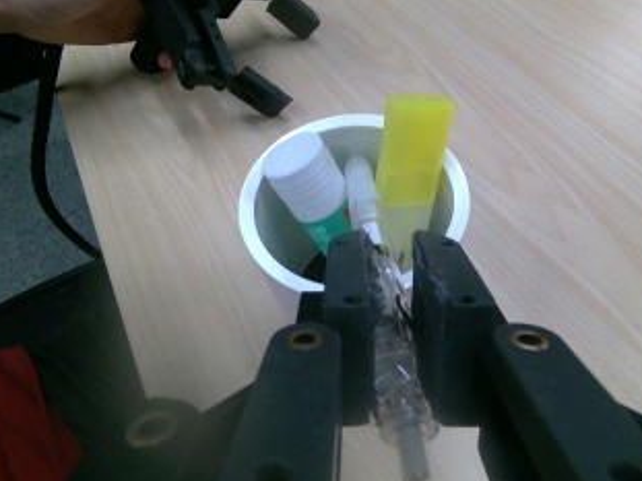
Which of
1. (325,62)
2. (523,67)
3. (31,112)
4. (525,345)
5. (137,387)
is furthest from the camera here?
(31,112)

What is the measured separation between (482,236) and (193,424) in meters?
0.23

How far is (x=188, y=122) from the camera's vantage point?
0.35 metres

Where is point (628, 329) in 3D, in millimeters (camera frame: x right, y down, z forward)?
(157, 45, 217)

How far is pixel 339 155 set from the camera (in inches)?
7.83

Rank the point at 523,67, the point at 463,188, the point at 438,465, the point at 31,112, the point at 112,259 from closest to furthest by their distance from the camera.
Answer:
the point at 463,188
the point at 438,465
the point at 112,259
the point at 523,67
the point at 31,112

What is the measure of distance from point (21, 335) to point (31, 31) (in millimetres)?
254

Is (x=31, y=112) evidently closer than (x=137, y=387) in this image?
No

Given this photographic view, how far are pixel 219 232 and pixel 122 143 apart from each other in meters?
0.12

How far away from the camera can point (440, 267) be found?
0.09 m

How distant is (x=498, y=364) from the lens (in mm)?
66

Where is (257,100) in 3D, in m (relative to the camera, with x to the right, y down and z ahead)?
(-0.044, -0.098, 0.317)

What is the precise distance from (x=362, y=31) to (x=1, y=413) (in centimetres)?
37.6

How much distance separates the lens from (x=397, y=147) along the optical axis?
160 mm

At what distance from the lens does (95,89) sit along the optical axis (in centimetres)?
38.3

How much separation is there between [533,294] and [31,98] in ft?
5.49

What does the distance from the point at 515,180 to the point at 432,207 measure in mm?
129

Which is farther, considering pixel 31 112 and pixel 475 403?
pixel 31 112

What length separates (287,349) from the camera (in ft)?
0.22

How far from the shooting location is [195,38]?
28.5 centimetres

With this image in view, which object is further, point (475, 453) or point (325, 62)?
point (325, 62)

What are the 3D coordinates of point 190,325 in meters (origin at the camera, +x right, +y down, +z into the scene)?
(-0.071, 0.047, 0.253)

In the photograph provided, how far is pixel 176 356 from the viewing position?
24.4 cm
